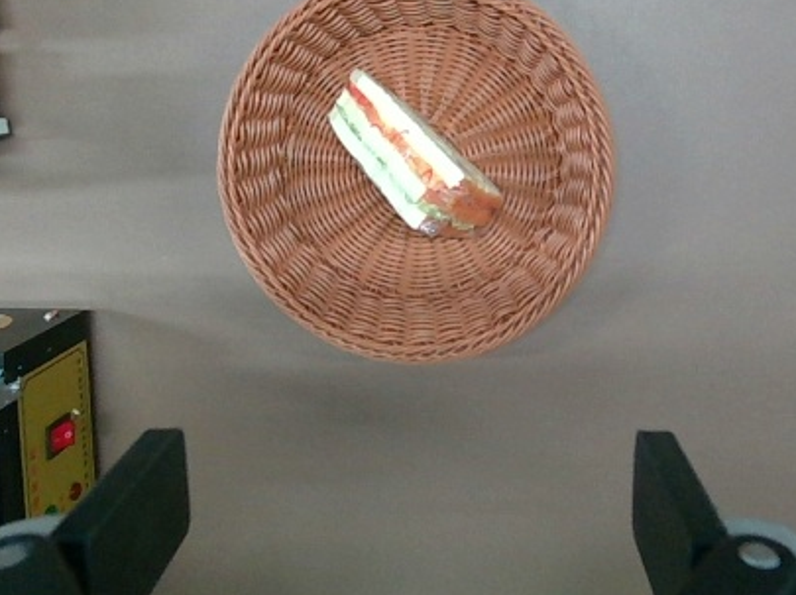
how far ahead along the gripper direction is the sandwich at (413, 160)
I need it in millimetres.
about 351 mm
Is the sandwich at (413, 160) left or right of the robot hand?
left
